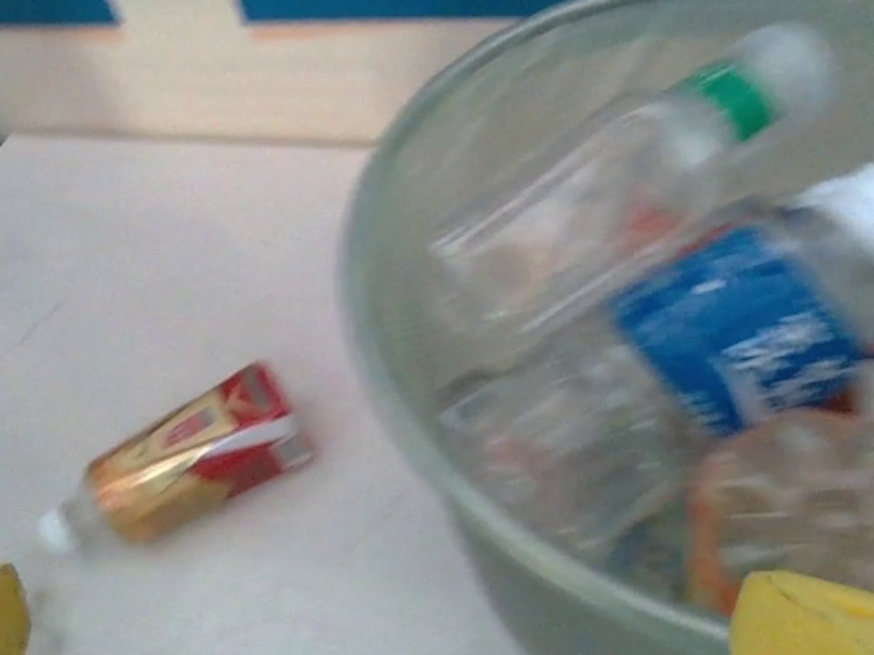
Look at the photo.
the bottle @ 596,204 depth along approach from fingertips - 16.6 centimeters
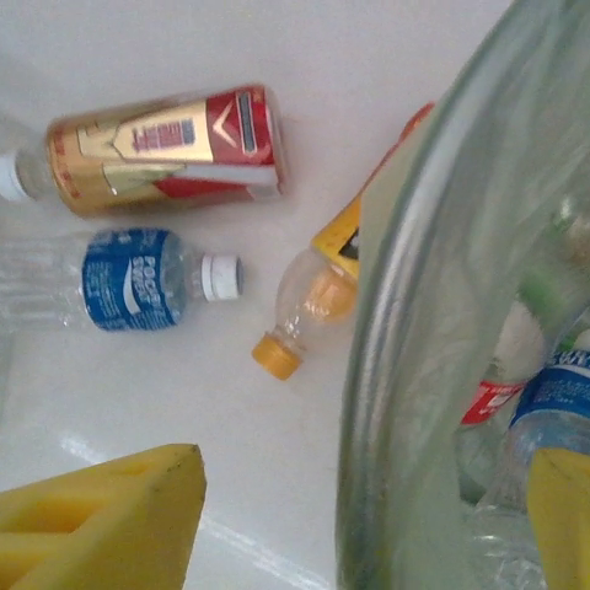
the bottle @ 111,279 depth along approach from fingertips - 18.8 centimeters
